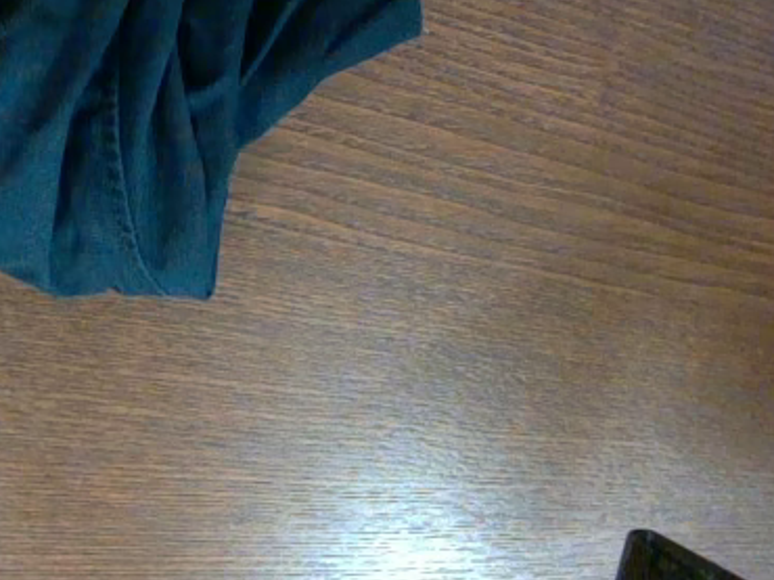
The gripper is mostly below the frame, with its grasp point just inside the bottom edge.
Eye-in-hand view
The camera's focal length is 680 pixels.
Aiming the tool tip at the dark blue garment near column 32, row 160 without moving forward requires 5 centimeters to the left and 4 centimeters up.
Projected onto the approach axis, the distance from the fingertips to the dark blue garment near column 32, row 160 comes to 6 centimeters.
